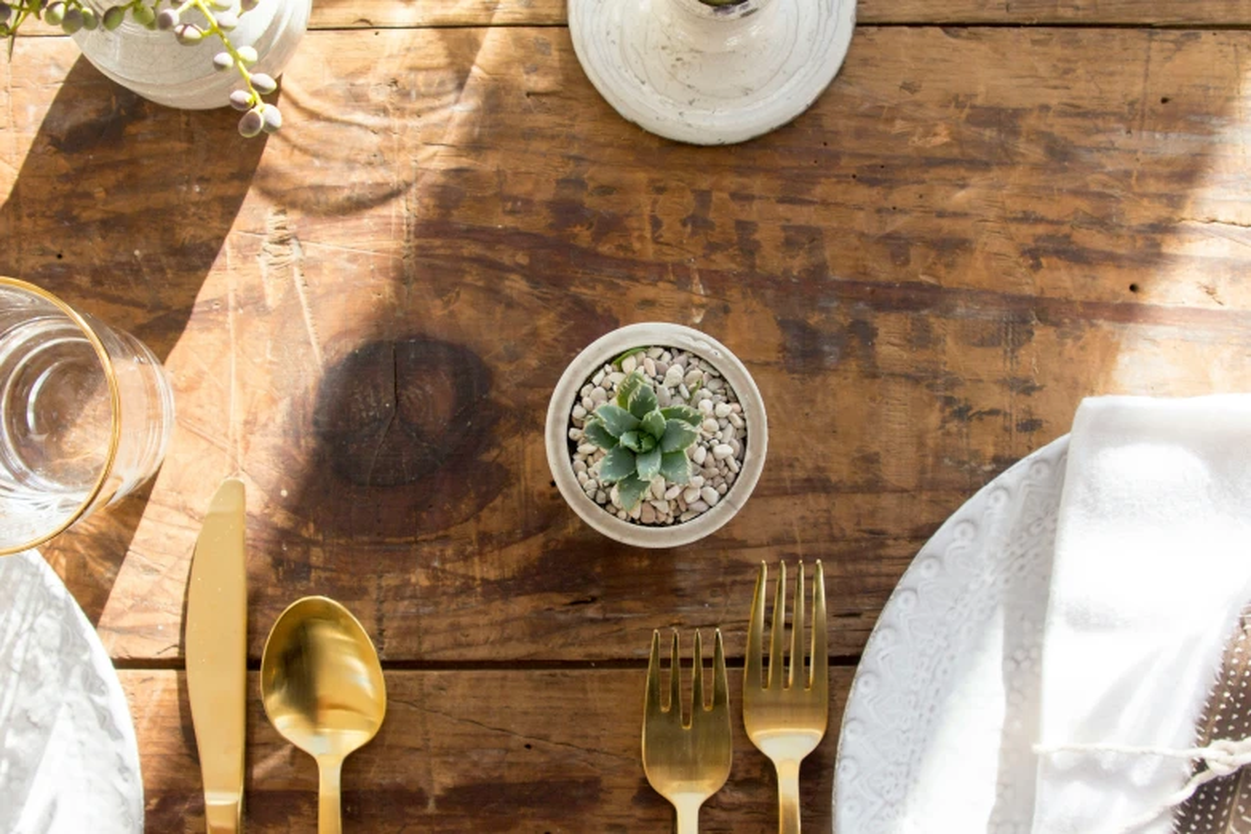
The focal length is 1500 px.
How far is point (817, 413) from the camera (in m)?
0.520
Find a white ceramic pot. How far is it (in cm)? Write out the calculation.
Pixel: (599, 361)
Edges: (643, 325), (668, 547)
Span in pixels = √((668 − 643)² + (547 − 325)²) = 223 px
True span ≈ 7.3 cm
Depth = focal length × true span / span in pixels = 1500 × 7.3 / 223 = 49.1 cm
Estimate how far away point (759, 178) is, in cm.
52.5
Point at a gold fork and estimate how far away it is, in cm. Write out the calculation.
Pixel: (687, 743)
Edges: (676, 631), (687, 833)
Span in pixels = √((687 − 676)² + (833 − 631)²) = 202 px
True span ≈ 6.7 cm
Depth = focal length × true span / span in pixels = 1500 × 6.7 / 202 = 49.8 cm
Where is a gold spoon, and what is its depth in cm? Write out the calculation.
Pixel: (323, 691)
Edges: (312, 596), (339, 833)
Span in pixels = √((339 − 312)² + (833 − 596)²) = 239 px
True span ≈ 8.0 cm
Depth = focal length × true span / span in pixels = 1500 × 8.0 / 239 = 50.2 cm
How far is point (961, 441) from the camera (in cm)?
52.0
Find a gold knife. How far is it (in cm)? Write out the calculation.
Pixel: (219, 657)
Edges: (219, 833), (222, 484)
Span in pixels = √((222 − 219)² + (833 − 484)²) = 349 px
True span ≈ 11.8 cm
Depth = focal length × true span / span in pixels = 1500 × 11.8 / 349 = 50.7 cm
